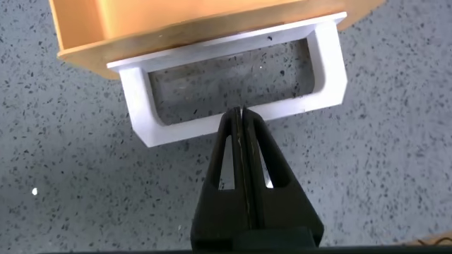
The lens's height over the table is 18 cm.
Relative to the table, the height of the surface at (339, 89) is 3 cm.
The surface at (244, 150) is 9 cm above the table.
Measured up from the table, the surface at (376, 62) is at 0 cm.
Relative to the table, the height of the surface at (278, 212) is 11 cm.
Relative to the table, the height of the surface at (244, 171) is 10 cm.
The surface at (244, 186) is 10 cm above the table.
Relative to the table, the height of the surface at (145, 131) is 3 cm.
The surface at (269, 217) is 11 cm above the table.
